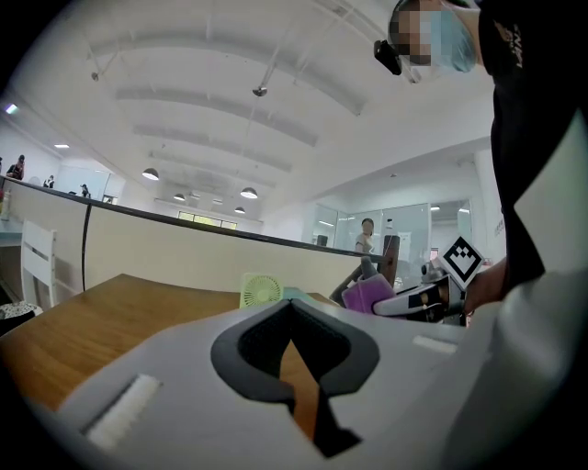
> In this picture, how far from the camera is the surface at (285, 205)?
4.61 metres
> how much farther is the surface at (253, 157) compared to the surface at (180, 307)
3.53 metres
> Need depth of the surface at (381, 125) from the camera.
1.61 metres
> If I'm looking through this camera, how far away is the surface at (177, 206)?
4.71 metres
